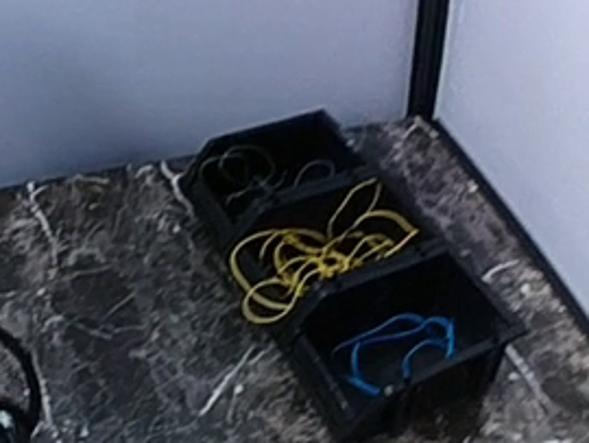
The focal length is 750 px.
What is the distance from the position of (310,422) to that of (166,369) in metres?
0.14

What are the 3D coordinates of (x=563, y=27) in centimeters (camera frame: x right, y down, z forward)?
(27.7, -19.1, 71.0)

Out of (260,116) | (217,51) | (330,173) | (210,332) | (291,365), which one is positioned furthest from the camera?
(260,116)

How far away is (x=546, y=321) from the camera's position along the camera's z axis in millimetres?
723

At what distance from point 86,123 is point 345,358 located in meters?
0.45

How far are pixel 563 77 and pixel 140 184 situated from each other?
0.49 m

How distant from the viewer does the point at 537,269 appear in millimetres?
784

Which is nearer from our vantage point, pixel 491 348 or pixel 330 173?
pixel 491 348

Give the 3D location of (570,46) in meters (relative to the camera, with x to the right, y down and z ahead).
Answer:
(0.281, -0.170, 0.709)

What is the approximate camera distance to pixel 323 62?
951 mm

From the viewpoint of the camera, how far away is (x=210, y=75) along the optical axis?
0.91 metres

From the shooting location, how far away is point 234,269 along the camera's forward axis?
0.69 metres

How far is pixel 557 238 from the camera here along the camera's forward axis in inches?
31.25

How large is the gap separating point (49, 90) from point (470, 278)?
525 millimetres

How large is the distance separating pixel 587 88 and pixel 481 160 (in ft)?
0.80

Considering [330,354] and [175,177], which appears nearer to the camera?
[330,354]

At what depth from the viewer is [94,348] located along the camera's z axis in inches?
26.45

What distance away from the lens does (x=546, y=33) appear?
2.434 feet

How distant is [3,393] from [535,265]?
556 millimetres

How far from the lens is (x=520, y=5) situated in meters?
0.78

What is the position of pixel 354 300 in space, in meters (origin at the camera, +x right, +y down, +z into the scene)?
(0.053, 0.068, 0.656)

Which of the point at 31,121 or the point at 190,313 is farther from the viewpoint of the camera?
the point at 31,121

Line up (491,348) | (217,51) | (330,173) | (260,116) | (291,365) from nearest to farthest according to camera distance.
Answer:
(491,348)
(291,365)
(330,173)
(217,51)
(260,116)
